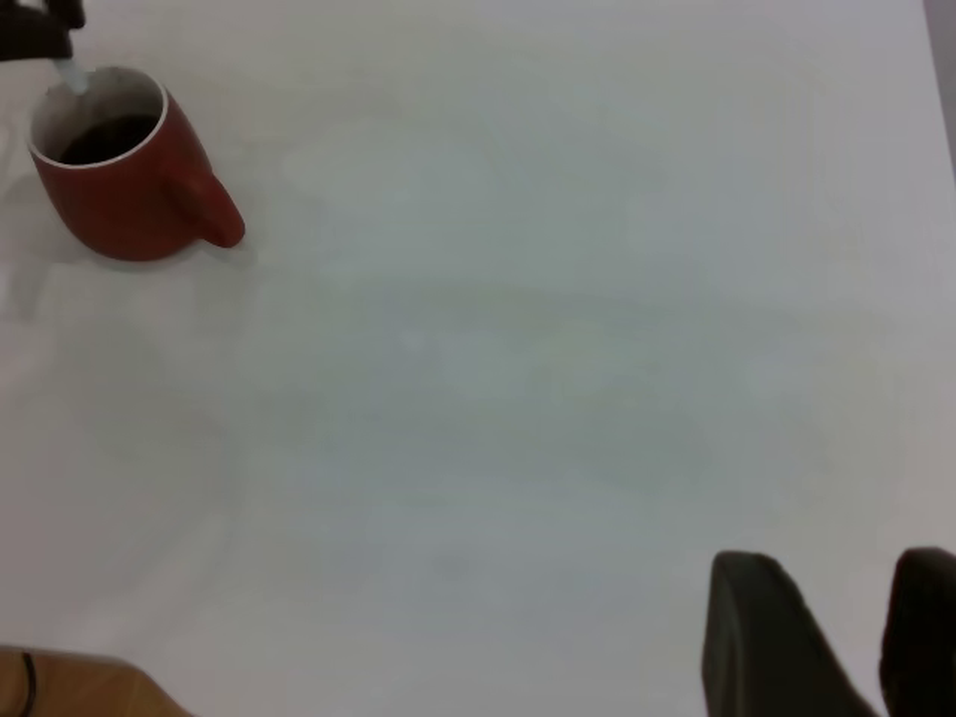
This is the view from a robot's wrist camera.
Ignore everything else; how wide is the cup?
Maybe 9.3 centimetres.
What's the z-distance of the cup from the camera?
52.2 centimetres, roughly.
